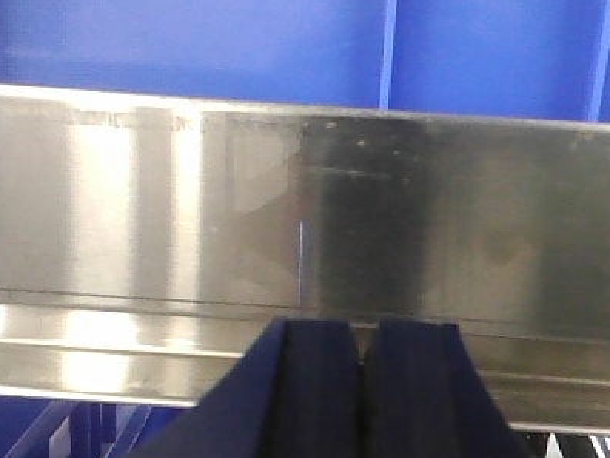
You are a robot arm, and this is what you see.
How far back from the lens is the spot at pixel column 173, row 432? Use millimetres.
85 millimetres

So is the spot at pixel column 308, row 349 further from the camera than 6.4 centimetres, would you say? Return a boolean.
true

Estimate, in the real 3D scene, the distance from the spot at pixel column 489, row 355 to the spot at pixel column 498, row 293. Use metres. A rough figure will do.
0.02 metres

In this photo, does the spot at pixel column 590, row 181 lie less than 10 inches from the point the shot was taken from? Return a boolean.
true

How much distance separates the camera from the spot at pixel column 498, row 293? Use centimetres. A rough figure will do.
22 centimetres

